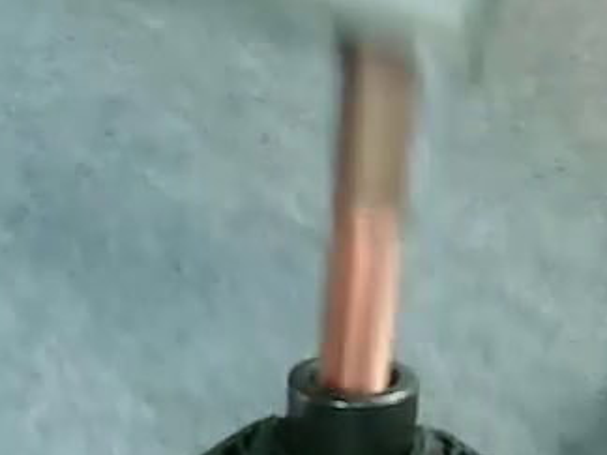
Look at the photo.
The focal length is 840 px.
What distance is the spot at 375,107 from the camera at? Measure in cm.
It's 10.6 cm away.
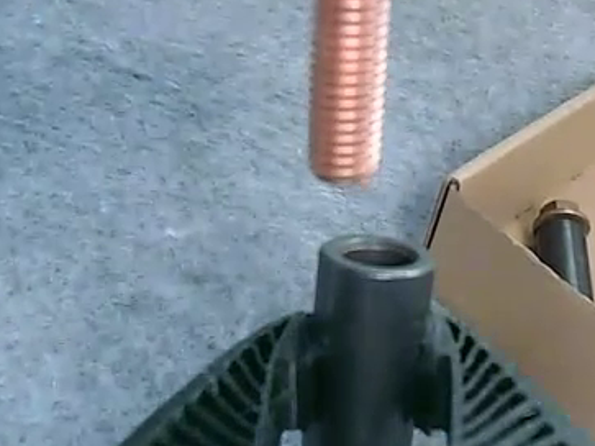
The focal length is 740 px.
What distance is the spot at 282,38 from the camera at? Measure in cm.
It's 34.6 cm away.
